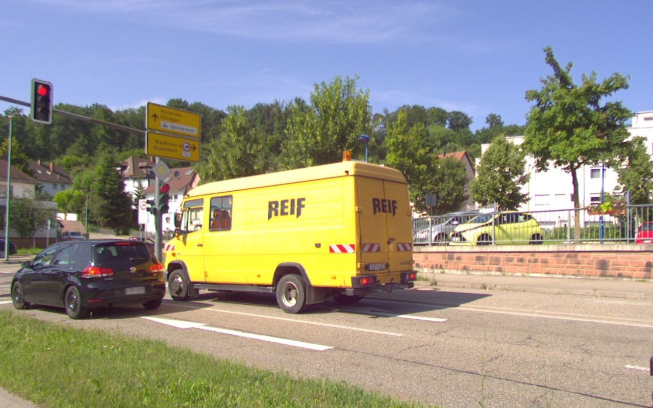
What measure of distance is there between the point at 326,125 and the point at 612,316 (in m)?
16.0

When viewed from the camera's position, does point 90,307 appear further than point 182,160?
No

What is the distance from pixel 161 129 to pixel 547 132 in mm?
13744

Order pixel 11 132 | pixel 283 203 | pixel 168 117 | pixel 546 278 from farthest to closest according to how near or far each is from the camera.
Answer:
pixel 11 132 > pixel 168 117 > pixel 546 278 > pixel 283 203

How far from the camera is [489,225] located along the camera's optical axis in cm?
1613

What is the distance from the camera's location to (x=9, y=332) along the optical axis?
6.91 meters

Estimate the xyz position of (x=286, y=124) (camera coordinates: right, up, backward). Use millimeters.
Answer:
(-1795, 3542, -23562)

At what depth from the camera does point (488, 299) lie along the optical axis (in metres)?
11.0

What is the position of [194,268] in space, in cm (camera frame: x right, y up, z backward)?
(-299, -142, -1165)

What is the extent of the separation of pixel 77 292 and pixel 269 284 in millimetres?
3477

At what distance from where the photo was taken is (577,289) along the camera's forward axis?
11.5 m

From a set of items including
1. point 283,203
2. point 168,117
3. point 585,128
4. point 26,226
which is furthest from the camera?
point 26,226

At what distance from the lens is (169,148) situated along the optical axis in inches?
781

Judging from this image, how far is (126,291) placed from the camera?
31.4 ft

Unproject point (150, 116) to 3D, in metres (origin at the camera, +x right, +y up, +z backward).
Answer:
(-6.53, 3.17, -19.40)

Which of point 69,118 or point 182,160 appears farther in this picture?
point 182,160

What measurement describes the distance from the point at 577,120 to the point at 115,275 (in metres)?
13.6

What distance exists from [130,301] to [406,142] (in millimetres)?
19230

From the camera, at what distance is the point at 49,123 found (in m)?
17.0

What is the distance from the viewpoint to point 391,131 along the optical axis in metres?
27.1

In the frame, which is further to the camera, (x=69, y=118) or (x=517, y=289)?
(x=69, y=118)

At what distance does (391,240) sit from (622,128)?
11.0 metres

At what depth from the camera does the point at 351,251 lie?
8824mm
